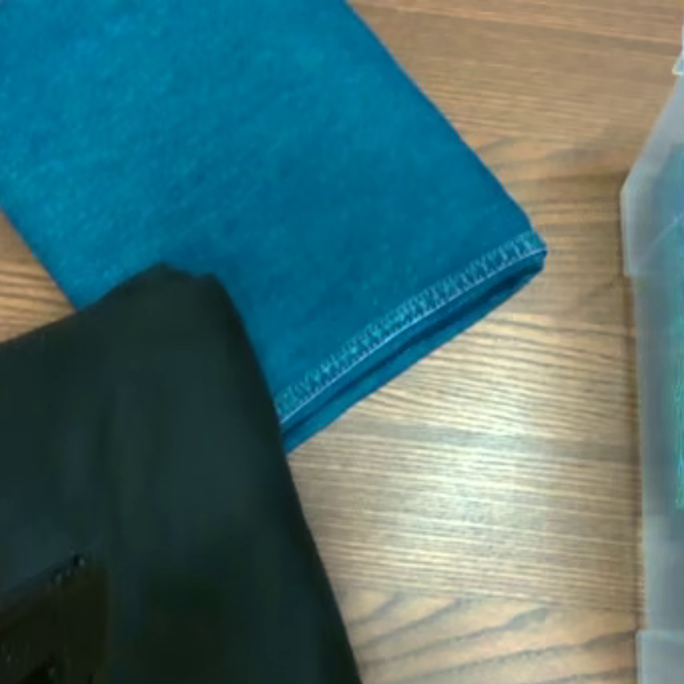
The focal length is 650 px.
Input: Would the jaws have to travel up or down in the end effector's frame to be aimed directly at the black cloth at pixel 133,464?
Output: down
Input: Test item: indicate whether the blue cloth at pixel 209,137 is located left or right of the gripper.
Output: left
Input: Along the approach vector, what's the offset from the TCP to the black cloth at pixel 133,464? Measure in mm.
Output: 167 mm
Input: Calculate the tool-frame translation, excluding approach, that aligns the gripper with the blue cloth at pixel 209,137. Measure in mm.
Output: left by 112 mm / up by 28 mm
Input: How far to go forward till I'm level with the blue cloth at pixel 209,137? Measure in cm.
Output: 29.4 cm
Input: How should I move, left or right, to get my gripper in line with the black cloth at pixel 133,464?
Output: left
